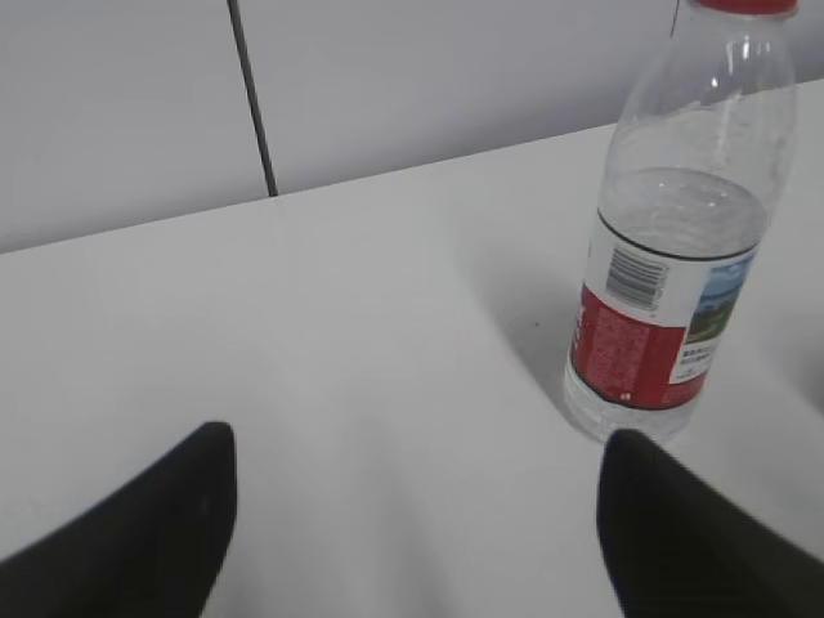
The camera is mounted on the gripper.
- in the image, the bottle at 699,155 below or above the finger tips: above
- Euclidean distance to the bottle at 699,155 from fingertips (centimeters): 16
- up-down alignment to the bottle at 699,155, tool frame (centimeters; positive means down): -4
